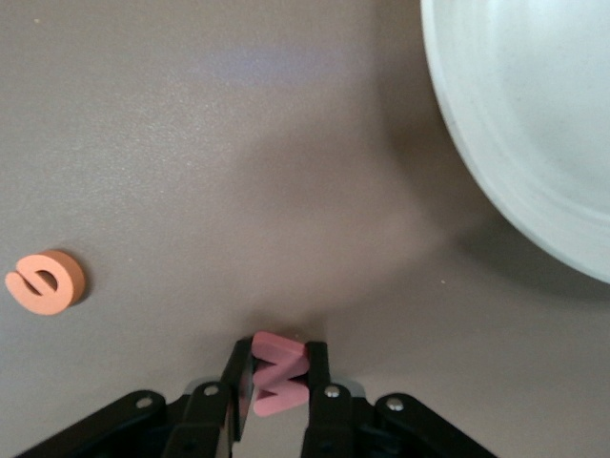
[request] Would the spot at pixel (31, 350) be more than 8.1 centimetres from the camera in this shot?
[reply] yes
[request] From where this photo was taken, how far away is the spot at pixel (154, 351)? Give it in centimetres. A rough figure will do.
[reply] 16 centimetres
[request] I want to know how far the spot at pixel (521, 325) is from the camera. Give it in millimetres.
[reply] 152 millimetres
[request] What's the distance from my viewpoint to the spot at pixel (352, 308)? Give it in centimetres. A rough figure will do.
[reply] 15 centimetres
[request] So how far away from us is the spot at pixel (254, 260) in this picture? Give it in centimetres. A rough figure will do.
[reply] 15 centimetres
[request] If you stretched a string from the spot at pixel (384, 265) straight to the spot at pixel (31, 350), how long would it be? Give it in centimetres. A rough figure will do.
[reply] 16 centimetres
